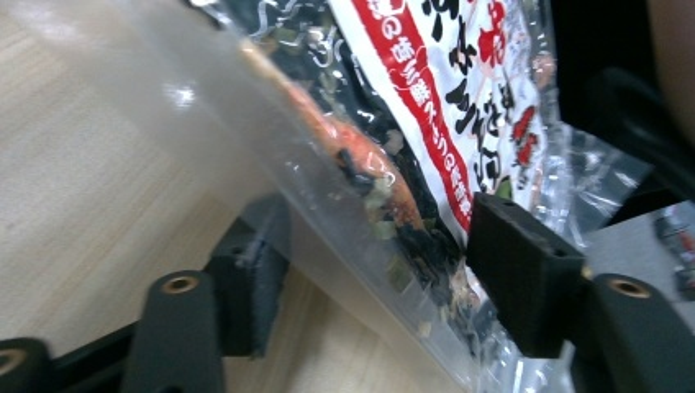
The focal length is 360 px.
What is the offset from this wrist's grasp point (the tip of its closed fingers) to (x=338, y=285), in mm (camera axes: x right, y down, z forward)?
(-13, 25, 16)

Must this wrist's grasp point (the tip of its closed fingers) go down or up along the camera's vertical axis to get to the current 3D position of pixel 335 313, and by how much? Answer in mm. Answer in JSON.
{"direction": "down", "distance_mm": 35}

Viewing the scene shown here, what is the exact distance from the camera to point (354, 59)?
9.5 cm

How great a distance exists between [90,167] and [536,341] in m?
0.132

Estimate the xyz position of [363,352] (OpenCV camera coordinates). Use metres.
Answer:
(0.006, 0.057, 0.130)

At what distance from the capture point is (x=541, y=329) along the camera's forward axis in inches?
3.02

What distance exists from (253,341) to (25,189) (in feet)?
0.275

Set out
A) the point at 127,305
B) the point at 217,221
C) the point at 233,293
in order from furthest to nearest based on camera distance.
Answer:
the point at 217,221, the point at 127,305, the point at 233,293

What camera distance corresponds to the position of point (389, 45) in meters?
0.101

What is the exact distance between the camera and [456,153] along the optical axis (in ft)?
0.429

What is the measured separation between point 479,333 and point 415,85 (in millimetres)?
100

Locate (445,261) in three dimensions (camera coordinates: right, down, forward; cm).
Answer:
(3.1, 2.1, 11.3)

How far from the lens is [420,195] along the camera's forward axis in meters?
0.117

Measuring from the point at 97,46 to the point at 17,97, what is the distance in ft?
0.102

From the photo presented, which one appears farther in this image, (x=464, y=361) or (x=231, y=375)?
(x=464, y=361)

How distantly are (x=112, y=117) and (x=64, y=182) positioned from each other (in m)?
0.028

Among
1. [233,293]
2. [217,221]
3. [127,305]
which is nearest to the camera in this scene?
[233,293]

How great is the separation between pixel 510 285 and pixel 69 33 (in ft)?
0.530

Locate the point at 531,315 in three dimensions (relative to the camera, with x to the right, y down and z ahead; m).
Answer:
(0.040, 0.026, 0.077)

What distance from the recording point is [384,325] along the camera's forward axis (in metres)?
0.138

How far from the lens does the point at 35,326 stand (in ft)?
0.290

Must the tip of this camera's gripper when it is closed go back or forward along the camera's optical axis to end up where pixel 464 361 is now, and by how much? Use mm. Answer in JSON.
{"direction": "forward", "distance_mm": 23}

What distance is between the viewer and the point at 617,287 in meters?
0.068

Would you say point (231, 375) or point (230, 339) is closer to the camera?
point (230, 339)

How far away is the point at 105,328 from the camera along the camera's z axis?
0.095 metres

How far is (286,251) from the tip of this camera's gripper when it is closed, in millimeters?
33

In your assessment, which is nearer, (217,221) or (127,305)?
(127,305)
